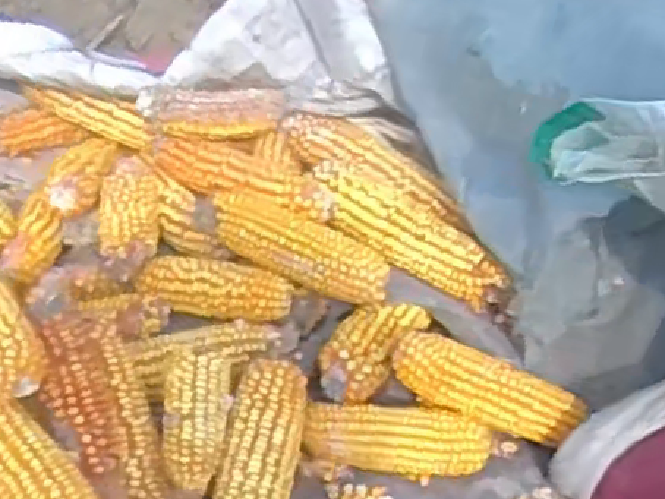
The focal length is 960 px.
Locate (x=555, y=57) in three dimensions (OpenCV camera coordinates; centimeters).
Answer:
(16.0, -13.7, 69.0)

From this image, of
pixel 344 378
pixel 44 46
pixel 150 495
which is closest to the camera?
pixel 150 495

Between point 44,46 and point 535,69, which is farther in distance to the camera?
point 44,46

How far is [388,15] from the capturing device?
2.445 ft

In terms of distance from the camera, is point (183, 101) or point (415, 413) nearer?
point (415, 413)

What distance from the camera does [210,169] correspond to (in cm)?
78.3

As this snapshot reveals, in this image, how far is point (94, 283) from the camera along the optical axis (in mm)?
771

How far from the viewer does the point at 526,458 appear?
2.361 ft

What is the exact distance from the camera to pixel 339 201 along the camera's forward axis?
0.760m

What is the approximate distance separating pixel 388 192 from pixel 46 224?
0.273 meters

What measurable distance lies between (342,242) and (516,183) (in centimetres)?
13.6

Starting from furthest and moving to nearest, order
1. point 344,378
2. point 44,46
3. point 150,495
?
point 44,46 → point 344,378 → point 150,495

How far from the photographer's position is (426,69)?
0.734 m

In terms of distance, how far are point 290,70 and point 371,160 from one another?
108 millimetres

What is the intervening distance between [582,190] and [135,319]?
1.130ft

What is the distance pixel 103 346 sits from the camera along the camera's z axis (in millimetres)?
668

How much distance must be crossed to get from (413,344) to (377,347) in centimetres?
3.9

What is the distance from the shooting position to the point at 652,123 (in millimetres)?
515

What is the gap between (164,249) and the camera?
776 mm

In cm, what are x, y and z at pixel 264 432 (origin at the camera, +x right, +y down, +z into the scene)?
(-4.7, 12.5, 65.2)

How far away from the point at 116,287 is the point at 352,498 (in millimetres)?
254

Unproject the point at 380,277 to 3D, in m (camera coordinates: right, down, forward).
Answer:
(0.036, 0.021, 0.727)
